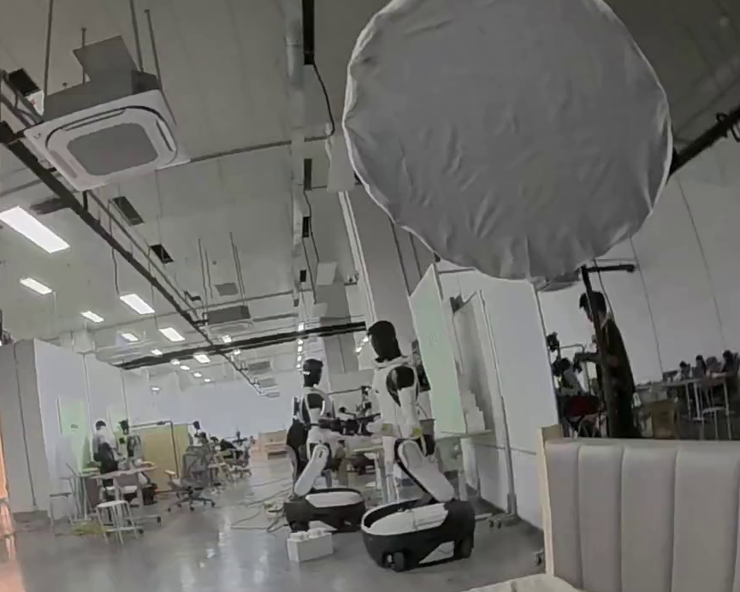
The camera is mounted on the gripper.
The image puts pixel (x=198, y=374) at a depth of 7.7 meters.
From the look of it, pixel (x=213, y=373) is 7.7 meters from the camera.
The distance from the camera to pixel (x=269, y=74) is 5.9 meters.
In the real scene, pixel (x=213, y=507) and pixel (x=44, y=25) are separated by 6.4 meters, point to point.
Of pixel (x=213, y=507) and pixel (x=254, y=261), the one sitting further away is pixel (x=254, y=261).
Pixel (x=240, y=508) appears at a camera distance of 5.7 meters.
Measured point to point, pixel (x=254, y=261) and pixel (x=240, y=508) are 4.8 meters apart.
